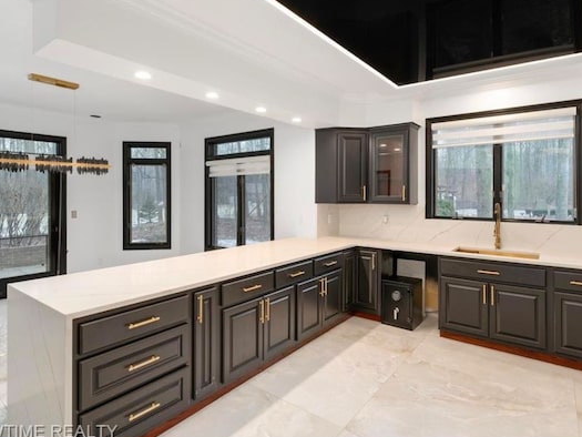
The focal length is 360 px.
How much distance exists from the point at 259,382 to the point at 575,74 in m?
3.88

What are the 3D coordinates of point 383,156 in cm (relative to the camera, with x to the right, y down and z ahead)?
(110, -73, 418)

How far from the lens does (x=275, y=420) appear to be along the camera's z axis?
2259 millimetres

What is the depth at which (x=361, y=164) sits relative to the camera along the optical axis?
424 cm

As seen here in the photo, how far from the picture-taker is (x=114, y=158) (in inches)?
237

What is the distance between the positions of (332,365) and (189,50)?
2660mm

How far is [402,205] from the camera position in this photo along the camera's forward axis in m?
4.27

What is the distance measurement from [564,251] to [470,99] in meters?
1.79

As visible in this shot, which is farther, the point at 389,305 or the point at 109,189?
the point at 109,189

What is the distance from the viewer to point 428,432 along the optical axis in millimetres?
2144

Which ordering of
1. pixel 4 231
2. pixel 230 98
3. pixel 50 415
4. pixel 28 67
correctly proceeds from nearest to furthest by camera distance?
pixel 50 415 < pixel 230 98 < pixel 28 67 < pixel 4 231

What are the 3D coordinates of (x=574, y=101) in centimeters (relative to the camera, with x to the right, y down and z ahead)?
(266, -110, 323)

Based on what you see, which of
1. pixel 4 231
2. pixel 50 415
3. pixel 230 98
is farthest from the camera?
pixel 4 231

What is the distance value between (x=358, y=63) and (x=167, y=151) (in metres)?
4.18

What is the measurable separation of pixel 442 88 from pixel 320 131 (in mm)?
1415

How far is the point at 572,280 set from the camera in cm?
282

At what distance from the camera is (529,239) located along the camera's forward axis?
3525 millimetres

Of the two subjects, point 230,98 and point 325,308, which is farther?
point 325,308

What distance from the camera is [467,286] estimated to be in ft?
10.9

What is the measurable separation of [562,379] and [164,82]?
12.3 ft

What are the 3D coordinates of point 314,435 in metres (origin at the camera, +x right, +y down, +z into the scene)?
(0.14, 1.28, 2.13)

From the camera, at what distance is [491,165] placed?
3770mm
